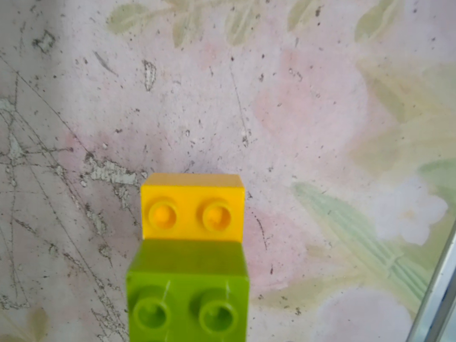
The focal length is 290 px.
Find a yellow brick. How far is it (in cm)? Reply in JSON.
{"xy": [190, 204], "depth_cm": 8.6}
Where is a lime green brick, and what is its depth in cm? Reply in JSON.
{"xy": [188, 280], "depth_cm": 7.1}
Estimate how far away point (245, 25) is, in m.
0.160
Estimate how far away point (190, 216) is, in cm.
8.6
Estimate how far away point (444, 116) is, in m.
0.166
